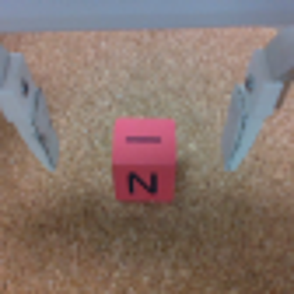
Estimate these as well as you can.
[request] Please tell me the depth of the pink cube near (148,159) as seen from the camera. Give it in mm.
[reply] 181 millimeters.
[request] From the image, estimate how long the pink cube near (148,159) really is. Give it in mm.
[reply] 45 millimeters.
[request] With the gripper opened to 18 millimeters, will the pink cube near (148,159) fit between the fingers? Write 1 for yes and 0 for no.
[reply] 0
